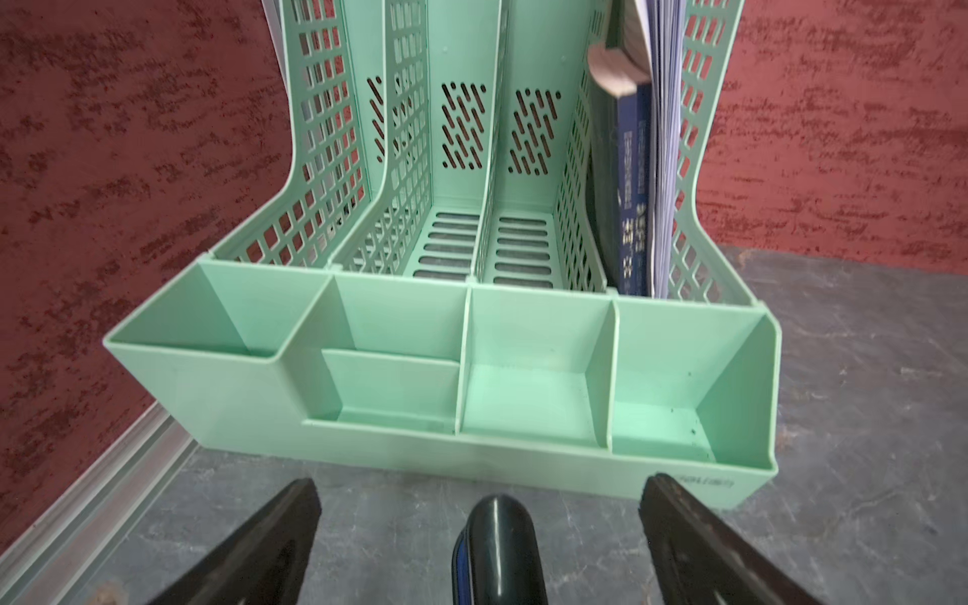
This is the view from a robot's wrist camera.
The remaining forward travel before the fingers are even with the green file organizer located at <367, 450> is 7 cm.
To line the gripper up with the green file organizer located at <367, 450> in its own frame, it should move 6 cm left and 7 cm down.
